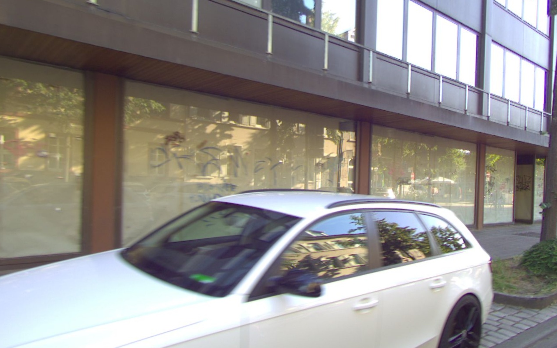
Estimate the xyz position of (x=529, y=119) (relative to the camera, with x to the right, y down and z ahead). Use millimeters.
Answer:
(7976, -1651, 13691)

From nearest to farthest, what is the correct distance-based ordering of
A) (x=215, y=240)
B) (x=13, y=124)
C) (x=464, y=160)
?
(x=215, y=240)
(x=13, y=124)
(x=464, y=160)

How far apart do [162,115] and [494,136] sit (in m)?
9.99

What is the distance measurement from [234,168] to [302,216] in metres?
5.50

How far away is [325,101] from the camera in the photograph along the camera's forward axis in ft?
29.4

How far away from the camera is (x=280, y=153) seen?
347 inches

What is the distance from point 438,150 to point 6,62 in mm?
10672

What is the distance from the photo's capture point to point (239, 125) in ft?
26.8

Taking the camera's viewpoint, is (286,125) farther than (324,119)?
No

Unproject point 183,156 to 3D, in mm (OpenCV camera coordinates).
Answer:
(-1620, -284, 7411)

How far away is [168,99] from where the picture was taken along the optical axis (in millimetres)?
7290

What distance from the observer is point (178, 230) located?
3.62 m

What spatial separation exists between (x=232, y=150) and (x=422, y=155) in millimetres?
6316

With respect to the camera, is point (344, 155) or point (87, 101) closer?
point (87, 101)

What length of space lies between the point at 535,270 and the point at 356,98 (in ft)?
13.6

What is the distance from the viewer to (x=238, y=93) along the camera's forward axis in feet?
26.4

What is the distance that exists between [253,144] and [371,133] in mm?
3566

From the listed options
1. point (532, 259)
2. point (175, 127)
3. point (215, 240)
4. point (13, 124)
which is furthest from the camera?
point (532, 259)

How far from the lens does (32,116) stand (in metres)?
6.01

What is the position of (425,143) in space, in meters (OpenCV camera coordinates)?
(4.14, -0.82, 12.15)

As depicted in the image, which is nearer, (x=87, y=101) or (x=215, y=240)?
(x=215, y=240)

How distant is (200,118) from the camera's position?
301 inches

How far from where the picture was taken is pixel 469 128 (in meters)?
11.4
